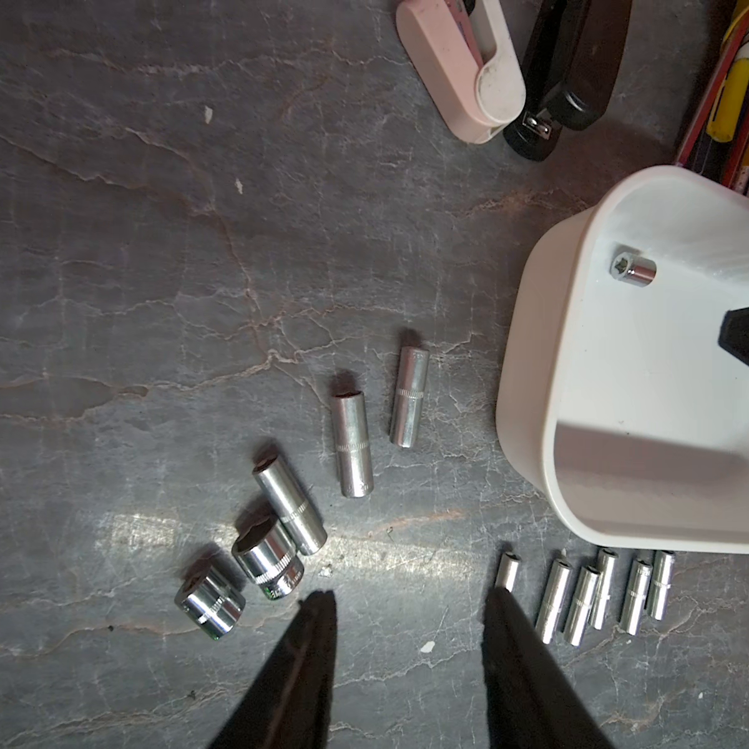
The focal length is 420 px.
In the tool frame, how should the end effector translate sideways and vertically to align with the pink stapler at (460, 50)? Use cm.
right: 2.4 cm, up: 12.4 cm
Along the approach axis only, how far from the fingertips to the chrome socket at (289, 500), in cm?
9.0 cm
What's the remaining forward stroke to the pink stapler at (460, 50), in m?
0.171 m
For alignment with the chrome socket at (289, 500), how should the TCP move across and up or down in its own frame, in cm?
left: 5.6 cm, down: 5.4 cm
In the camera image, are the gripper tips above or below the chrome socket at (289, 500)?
below
